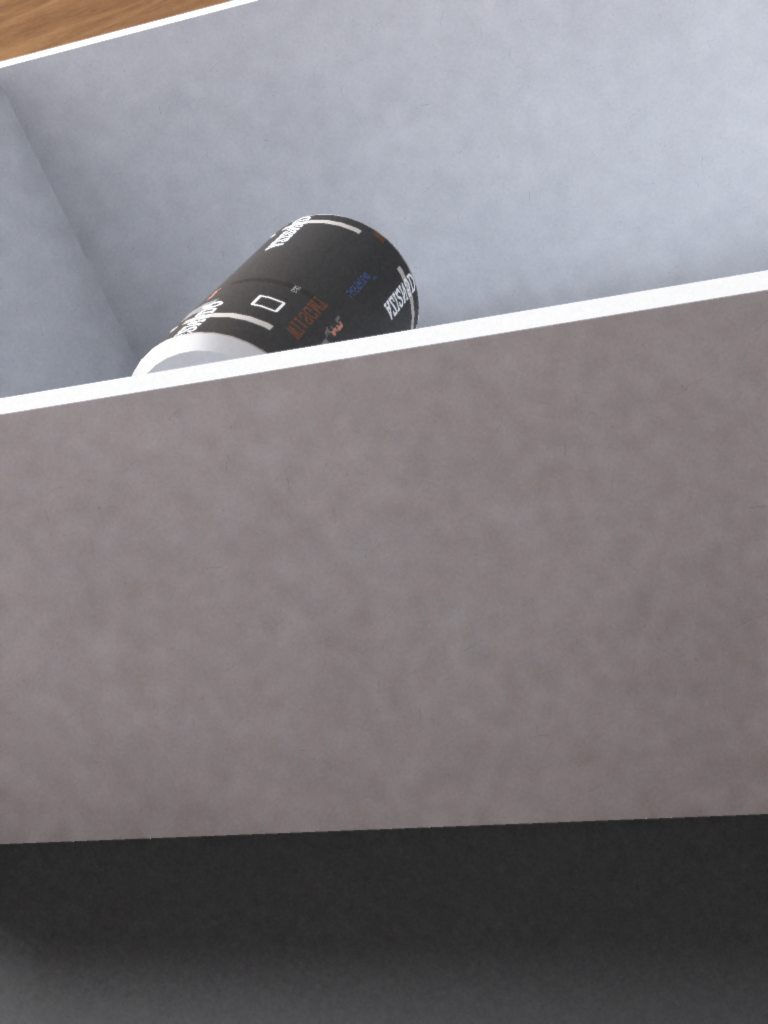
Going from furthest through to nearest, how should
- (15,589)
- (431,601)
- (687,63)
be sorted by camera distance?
(687,63) > (15,589) > (431,601)

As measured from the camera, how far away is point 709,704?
1.351ft

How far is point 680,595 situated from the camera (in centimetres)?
38.9

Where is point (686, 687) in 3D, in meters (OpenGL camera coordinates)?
(0.081, -0.047, -0.410)

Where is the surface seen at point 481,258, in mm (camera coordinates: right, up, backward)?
(43, 112, -678)

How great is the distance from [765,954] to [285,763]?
151 mm

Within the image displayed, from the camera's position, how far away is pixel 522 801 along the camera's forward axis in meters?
0.455

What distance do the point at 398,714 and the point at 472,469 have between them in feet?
0.314

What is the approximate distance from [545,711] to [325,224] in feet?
0.703

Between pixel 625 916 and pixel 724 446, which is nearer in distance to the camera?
pixel 724 446

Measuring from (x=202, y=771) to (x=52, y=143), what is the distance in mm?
337

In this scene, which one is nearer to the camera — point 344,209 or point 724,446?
point 724,446

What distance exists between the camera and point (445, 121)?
640 millimetres

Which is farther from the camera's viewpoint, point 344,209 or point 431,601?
point 344,209

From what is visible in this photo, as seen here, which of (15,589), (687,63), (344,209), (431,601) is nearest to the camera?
(431,601)

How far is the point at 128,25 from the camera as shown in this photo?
289.3 centimetres

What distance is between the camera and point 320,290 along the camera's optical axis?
511mm

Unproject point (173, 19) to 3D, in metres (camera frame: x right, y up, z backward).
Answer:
(-0.088, 0.206, -0.642)

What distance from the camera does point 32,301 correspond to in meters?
0.679

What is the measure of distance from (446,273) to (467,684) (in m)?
0.302

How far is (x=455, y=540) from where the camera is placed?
1.294 ft

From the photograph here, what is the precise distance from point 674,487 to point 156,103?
0.382m

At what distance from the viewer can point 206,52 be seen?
2.112ft
